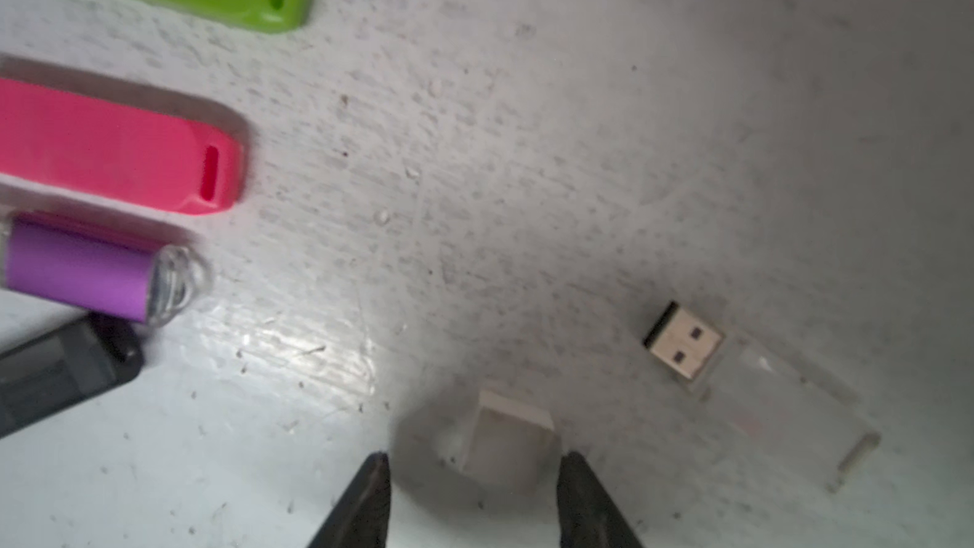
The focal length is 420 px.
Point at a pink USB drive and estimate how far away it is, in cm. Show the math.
Location: (61, 139)
Edge pixels: (80, 191), (100, 100)
Apparent span = sqrt((100 - 80)^2 + (191 - 100)^2) = 93 px
Actual span ≈ 1.8 cm
Distance from the camera = focal length * actual span / apparent span = 420 * 1.8 / 93 = 8.1 cm
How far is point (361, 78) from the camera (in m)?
0.088
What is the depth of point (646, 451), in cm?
10.1
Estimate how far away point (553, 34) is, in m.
0.087
